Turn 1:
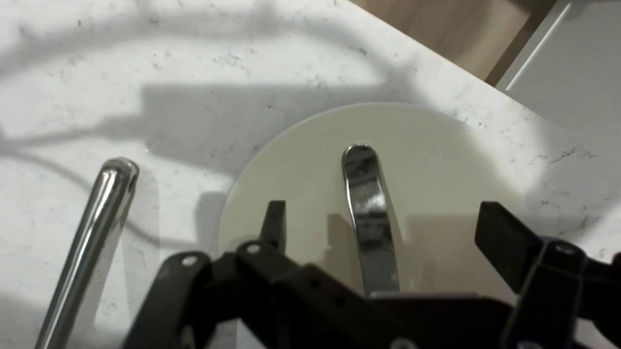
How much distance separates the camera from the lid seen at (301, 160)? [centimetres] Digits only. 21.0
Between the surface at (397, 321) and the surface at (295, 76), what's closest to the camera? surface at (397, 321)
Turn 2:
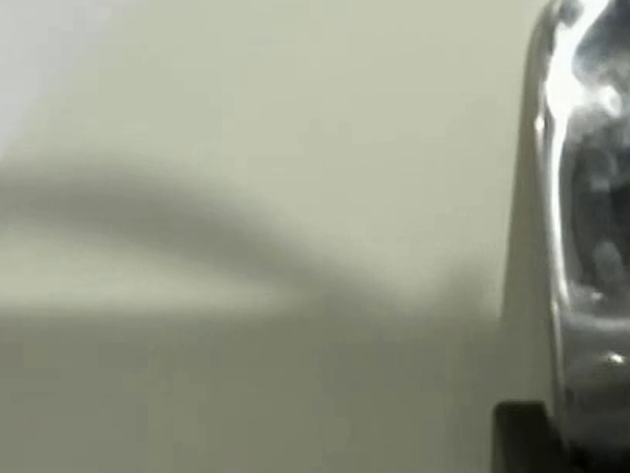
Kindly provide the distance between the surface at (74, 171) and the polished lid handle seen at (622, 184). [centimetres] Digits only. 7.5
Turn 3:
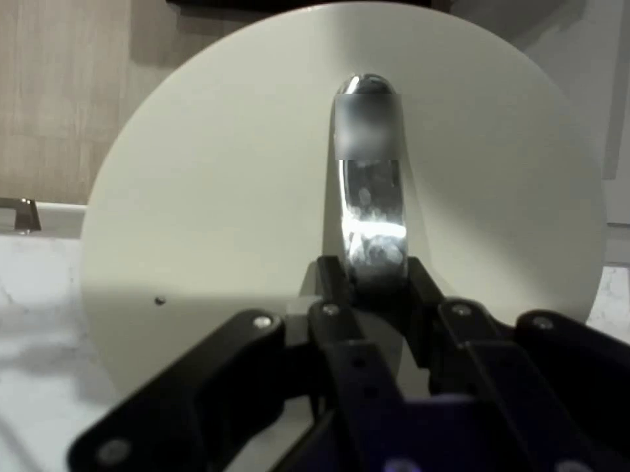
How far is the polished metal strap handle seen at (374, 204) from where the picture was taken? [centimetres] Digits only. 15.4
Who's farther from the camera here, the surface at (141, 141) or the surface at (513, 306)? surface at (513, 306)
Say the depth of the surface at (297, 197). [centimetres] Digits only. 16.6
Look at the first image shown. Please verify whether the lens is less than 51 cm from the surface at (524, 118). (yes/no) yes
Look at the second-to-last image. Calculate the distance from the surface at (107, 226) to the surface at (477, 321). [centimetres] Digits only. 5.5
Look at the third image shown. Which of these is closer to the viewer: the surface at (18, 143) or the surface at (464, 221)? surface at (464, 221)
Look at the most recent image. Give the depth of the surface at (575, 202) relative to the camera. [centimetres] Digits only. 17.9
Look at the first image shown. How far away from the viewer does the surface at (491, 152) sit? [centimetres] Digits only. 22.1
